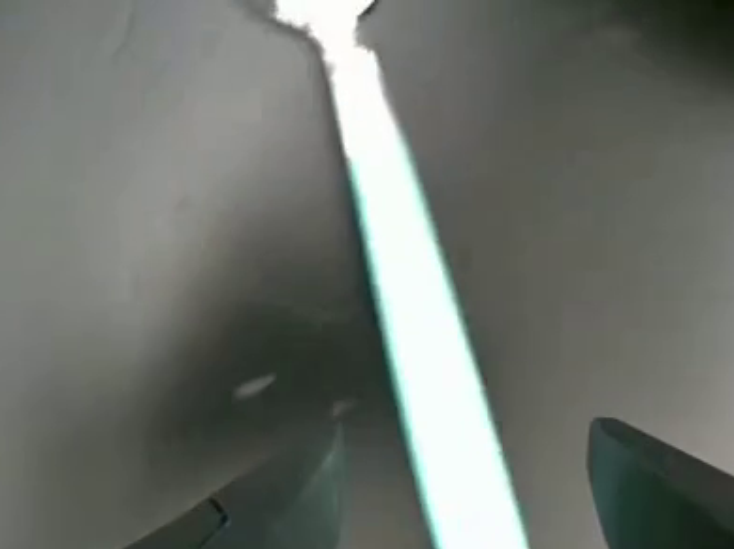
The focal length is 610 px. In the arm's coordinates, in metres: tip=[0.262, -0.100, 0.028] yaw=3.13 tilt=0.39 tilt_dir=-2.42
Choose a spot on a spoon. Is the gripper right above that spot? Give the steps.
Spoon: at (463, 486)
Spot straight below the gripper: (417, 413)
Gap right in the image ≈ 0.011 m
Gap up in the image ≈ -0.018 m
Image right, in the arm's axes = (cos(yaw), sin(yaw)) = (cos(3.13), sin(3.13)) = (-1.000, 0.012)
Image up, in the arm's axes = (-sin(yaw), cos(yaw)) = (-0.012, -1.000)
Move = gap right × image right + gap up × image up = 0.011 × (-1.000, 0.012) + (-0.018) × (-0.012, -1.000) = (-0.011, 0.018) m
Goal = tip + move = (0.262, -0.100) + (-0.011, 0.018) = (0.251, -0.082) m
Distance to move = √((-0.011)² + 0.018²) = 0.021 m
Lined up (within 0.02 m)? 0.021 ≥ 0.02, so no
